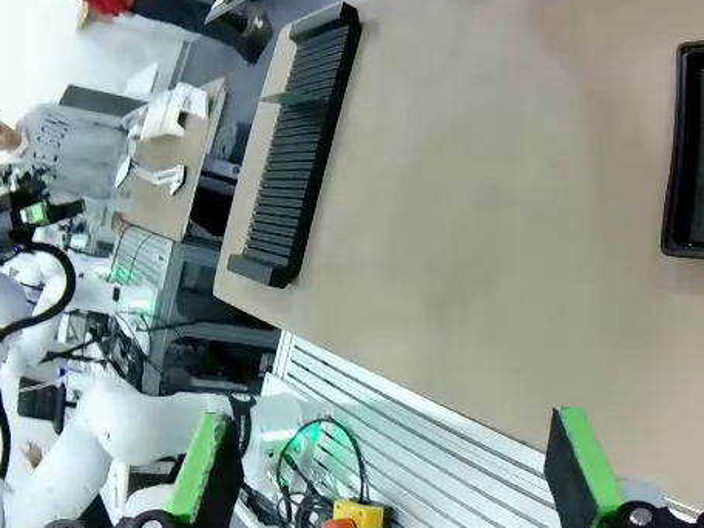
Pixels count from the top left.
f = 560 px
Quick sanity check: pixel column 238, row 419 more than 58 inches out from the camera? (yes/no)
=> no
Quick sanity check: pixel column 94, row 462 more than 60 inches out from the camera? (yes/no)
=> no
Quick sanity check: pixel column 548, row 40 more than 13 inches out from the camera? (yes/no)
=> yes
